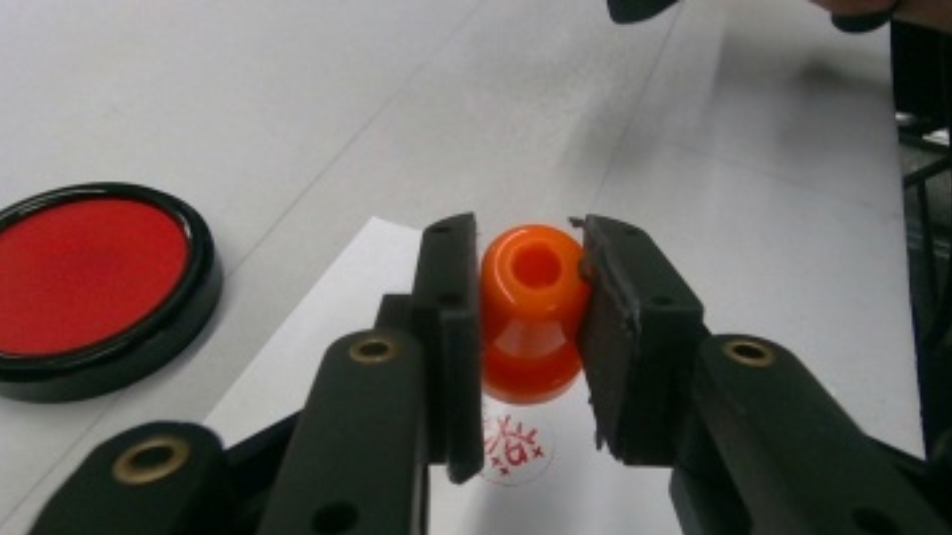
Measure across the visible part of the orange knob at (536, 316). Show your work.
True span ≈ 3.2 cm
Endpoints: (536, 226), (536, 402)
Span in the image = 402 − 226 = 176 px
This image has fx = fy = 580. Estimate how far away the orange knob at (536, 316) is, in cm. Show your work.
Distance = focal length × true span ÷ span in the image = 580 × 3.2 ÷ 176 = 10.5 cm
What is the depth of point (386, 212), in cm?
19.4
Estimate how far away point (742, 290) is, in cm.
18.6
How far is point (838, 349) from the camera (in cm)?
17.4
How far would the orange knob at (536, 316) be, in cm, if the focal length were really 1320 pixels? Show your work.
Distance = focal length × true span ÷ span in the image = 1320 × 3.2 ÷ 176 = 24.0 cm
